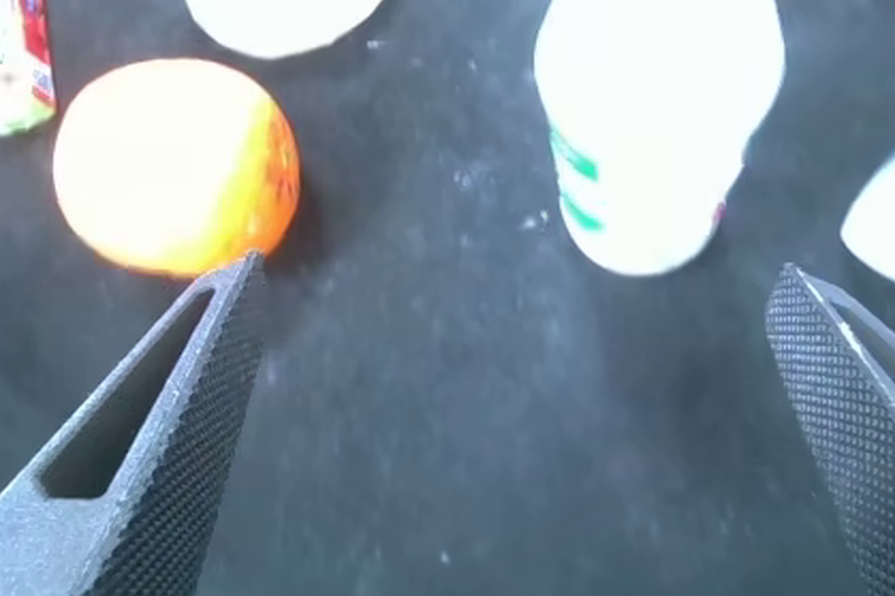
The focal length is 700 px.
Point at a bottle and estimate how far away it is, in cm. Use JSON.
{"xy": [663, 35], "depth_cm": 11.9}
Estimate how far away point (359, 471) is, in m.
0.236
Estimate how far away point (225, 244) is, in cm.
22.1
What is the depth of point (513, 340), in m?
0.236
